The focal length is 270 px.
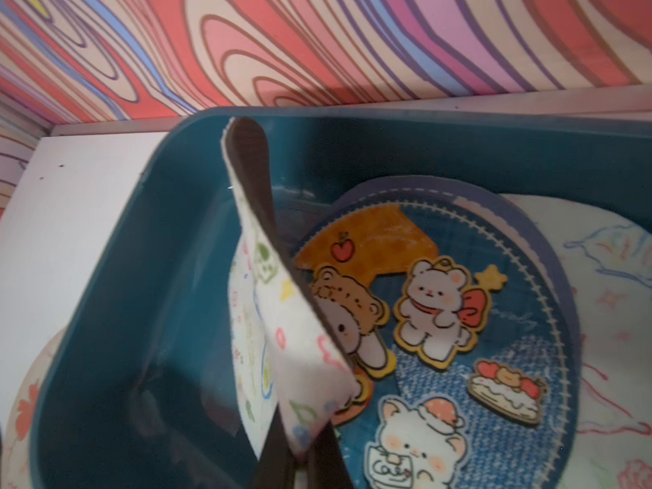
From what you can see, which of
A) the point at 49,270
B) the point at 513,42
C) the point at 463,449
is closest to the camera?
the point at 463,449

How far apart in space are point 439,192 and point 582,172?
0.063 m

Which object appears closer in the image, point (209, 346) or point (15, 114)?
point (209, 346)

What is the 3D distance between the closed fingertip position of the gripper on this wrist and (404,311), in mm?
92

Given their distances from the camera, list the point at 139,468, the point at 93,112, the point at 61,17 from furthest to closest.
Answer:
the point at 93,112 → the point at 61,17 → the point at 139,468

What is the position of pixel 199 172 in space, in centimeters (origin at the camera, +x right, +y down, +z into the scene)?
(-10.8, -5.6, 22.4)

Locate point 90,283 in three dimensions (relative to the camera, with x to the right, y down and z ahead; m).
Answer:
(-0.161, 0.025, 0.175)

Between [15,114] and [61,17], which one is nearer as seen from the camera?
[61,17]

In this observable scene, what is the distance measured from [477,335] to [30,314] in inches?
17.79

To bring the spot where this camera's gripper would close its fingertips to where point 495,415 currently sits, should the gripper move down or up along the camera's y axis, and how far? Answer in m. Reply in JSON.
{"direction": "down", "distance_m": 0.029}

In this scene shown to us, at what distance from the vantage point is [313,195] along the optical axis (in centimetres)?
23.0

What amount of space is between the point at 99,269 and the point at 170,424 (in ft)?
0.393

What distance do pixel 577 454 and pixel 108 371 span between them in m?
0.286

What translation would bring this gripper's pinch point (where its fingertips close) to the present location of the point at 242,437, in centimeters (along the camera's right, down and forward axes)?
(-5.2, 7.5, 9.2)

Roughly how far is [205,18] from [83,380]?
0.915 feet

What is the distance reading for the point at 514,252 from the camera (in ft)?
0.524

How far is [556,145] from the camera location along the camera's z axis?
13.3 centimetres

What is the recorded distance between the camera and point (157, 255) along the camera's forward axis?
0.690 ft

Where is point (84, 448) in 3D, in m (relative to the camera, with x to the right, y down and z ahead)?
(-0.157, 0.124, 0.165)

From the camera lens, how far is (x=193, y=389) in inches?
8.13

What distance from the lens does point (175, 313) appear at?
8.87 inches

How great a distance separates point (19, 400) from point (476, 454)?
41.2cm

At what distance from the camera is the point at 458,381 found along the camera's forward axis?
152 millimetres

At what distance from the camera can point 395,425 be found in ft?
0.502

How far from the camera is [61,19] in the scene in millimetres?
252

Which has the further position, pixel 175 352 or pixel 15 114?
pixel 15 114

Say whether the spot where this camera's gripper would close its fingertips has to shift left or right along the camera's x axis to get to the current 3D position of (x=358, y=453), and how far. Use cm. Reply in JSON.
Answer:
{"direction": "right", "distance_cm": 2.4}
